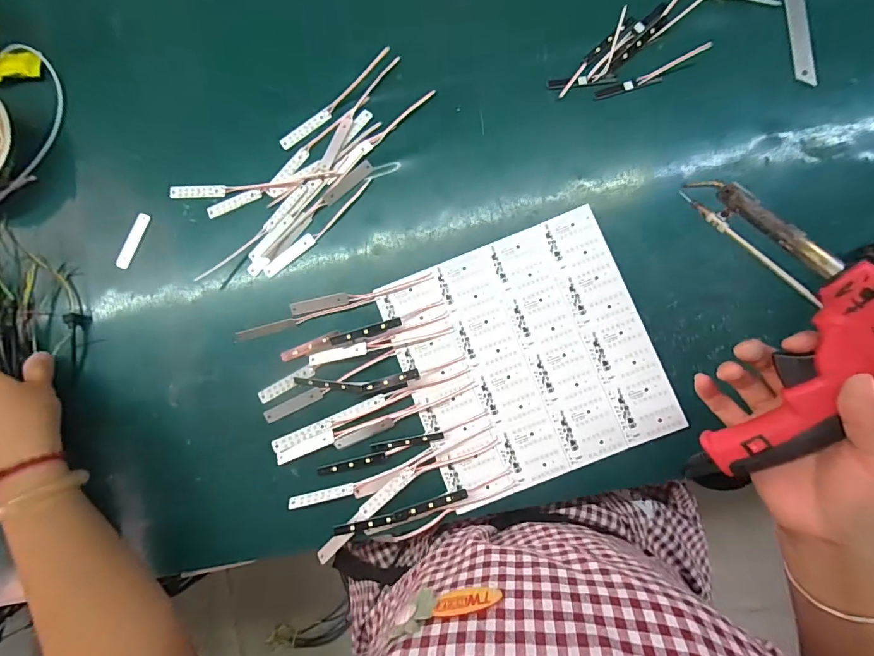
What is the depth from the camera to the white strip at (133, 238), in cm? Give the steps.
Edge pixels: (146, 213), (120, 269)
True span parallel to the image plane ≈ 6.4 cm
Span in the image = √((146 − 120)² + (269 − 213)²) = 62 px
Focal length ≈ 410 px
Distance = focal length × true span ÷ span in the image = 410 × 6.4 ÷ 62 = 42.3 cm
